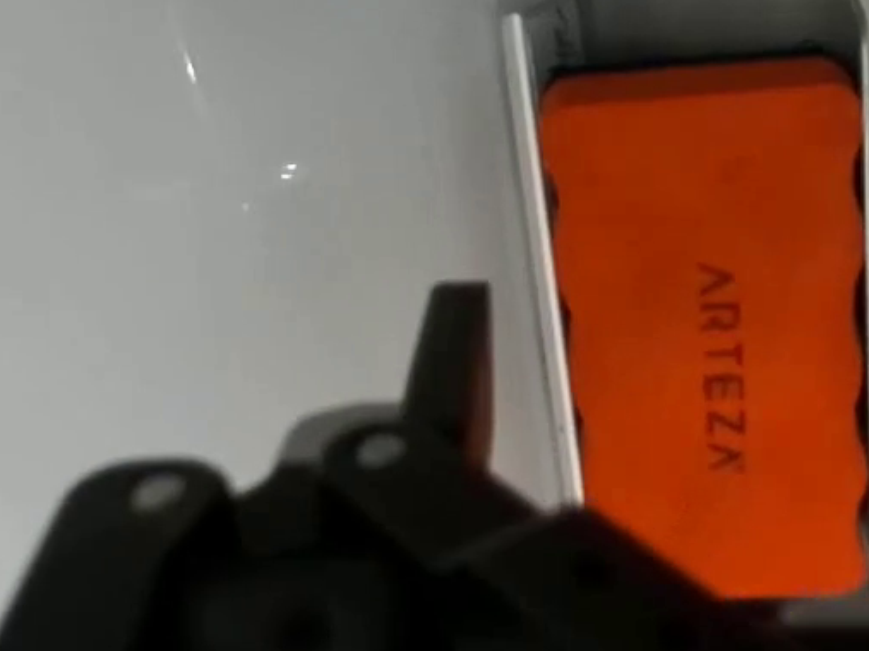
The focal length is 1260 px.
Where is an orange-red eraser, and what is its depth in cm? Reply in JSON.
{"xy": [698, 324], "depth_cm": 23.1}
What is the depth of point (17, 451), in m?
0.167
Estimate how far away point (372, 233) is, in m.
0.220
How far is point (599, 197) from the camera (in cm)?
22.5
